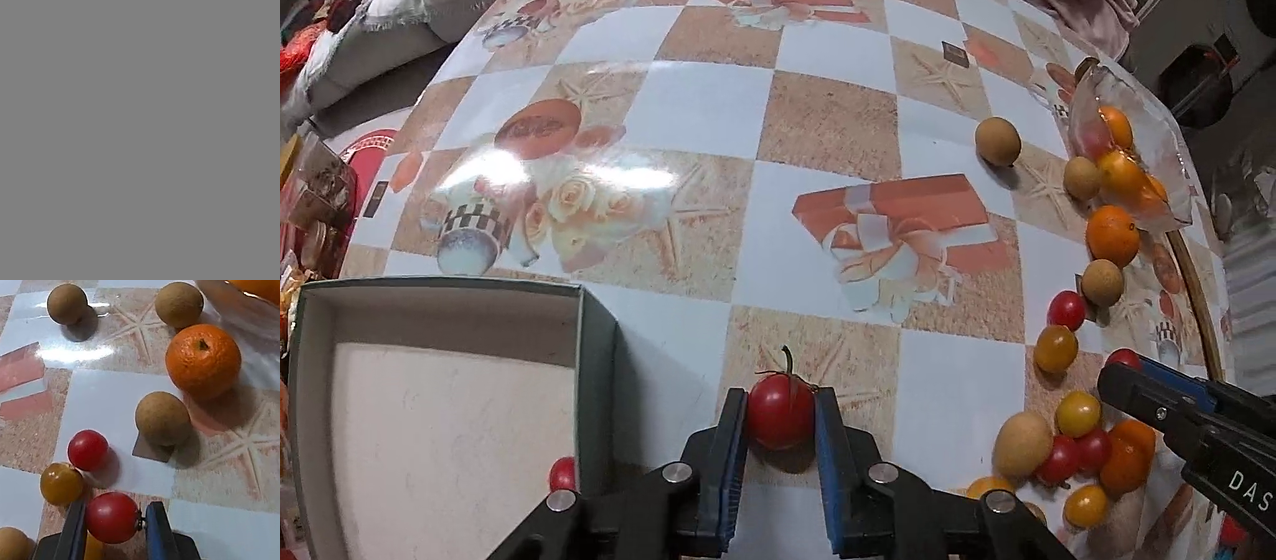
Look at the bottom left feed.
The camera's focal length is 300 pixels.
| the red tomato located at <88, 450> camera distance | 0.14 meters |
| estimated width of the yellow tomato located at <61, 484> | 0.02 meters |
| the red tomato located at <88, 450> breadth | 0.02 meters |
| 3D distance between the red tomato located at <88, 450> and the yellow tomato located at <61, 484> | 0.02 meters |
